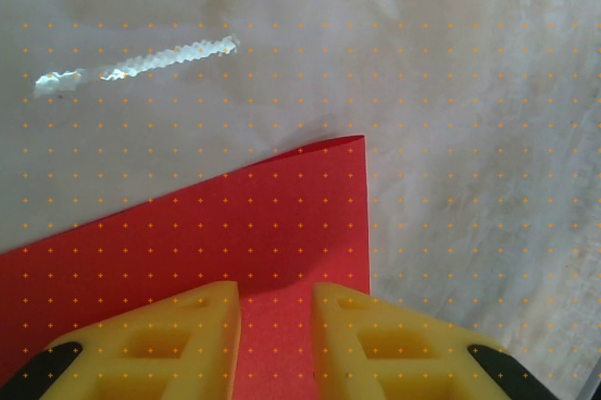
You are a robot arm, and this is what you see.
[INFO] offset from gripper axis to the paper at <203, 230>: 1.4 cm left, then 2.1 cm up
